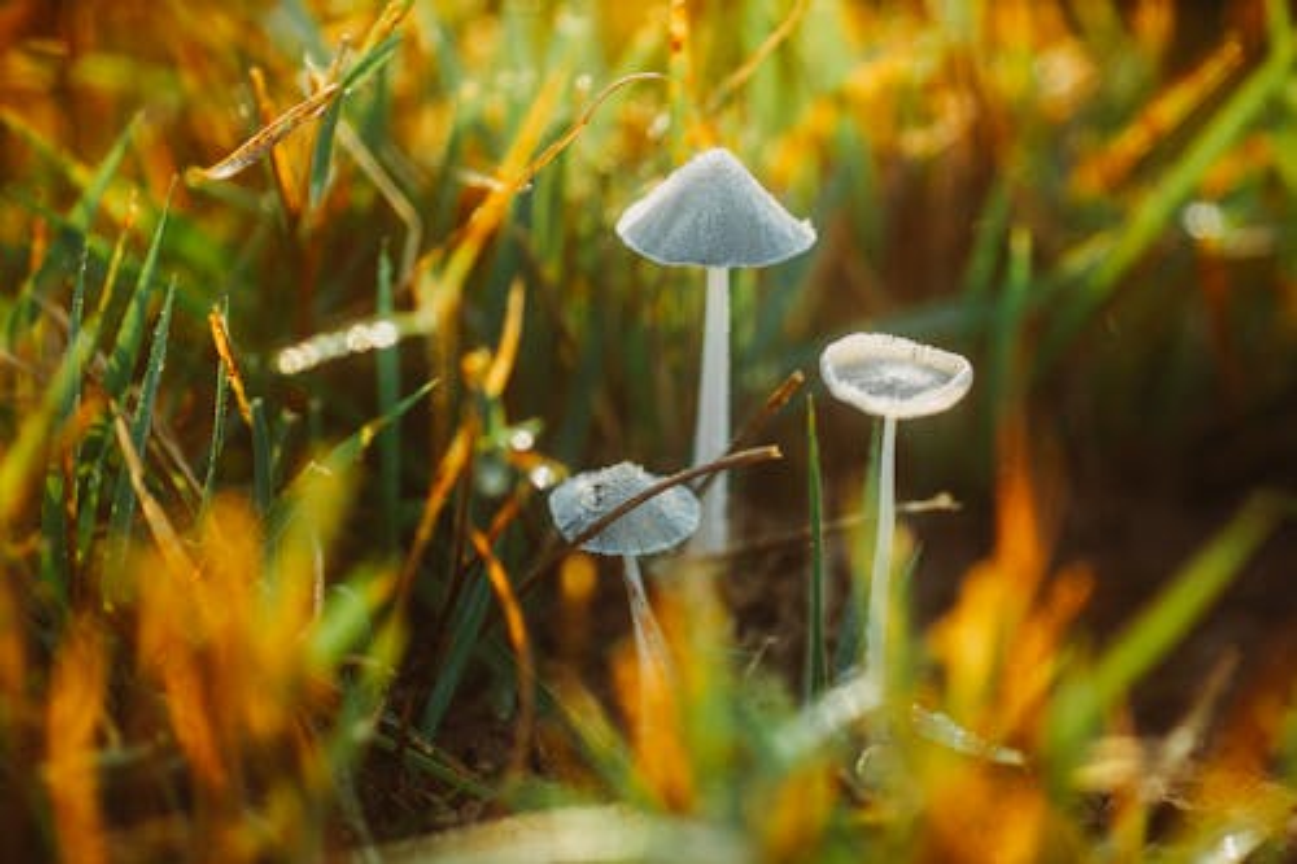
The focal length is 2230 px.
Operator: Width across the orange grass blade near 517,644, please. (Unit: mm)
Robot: ~2 millimetres
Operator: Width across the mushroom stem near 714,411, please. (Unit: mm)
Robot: ~4 millimetres
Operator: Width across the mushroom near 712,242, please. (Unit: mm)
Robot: ~22 millimetres
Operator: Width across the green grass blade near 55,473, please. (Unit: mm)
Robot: ~3 millimetres
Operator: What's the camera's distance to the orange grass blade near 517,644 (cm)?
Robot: ~26.9 centimetres
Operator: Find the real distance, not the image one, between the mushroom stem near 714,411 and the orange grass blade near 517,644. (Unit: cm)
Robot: ~6.2 centimetres
